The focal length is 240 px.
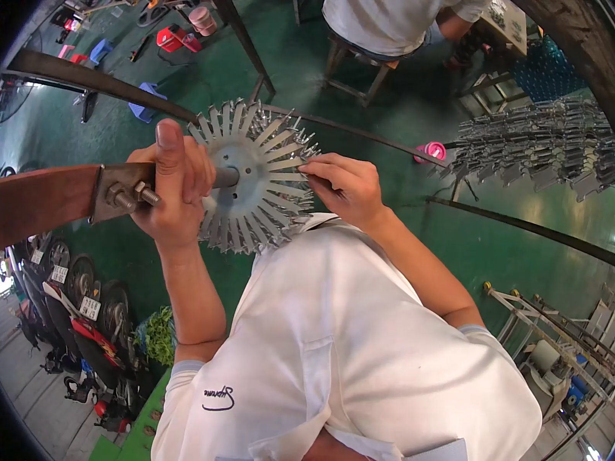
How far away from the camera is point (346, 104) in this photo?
1.384 m

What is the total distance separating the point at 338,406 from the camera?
0.129 m

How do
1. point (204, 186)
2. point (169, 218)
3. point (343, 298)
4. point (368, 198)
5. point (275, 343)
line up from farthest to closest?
1. point (368, 198)
2. point (343, 298)
3. point (275, 343)
4. point (204, 186)
5. point (169, 218)

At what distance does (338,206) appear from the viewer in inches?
12.09

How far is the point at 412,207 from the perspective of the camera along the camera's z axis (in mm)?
1532

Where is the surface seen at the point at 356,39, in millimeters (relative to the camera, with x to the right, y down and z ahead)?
(141, -606, 556)

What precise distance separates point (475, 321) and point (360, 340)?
0.848ft

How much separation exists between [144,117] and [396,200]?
196.6 centimetres

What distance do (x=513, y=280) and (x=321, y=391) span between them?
257.4 cm

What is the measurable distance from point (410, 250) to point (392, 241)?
0.118 feet

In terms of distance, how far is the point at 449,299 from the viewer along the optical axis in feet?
1.022

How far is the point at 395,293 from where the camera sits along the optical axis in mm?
219

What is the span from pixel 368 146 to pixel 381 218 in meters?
1.372

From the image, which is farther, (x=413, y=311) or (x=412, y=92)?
(x=412, y=92)

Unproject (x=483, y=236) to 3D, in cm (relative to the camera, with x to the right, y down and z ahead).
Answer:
(136.9, 5.3, 147.2)

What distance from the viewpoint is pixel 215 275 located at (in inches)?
58.13

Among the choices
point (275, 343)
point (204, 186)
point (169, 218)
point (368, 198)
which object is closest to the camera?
point (169, 218)

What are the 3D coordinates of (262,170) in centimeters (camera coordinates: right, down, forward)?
(-5.9, -7.8, 29.8)

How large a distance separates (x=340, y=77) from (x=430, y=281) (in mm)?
1477

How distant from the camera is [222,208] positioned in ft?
1.033

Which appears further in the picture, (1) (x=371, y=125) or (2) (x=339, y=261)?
(1) (x=371, y=125)

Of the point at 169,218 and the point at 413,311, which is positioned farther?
the point at 413,311

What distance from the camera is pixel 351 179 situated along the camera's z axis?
27.1cm
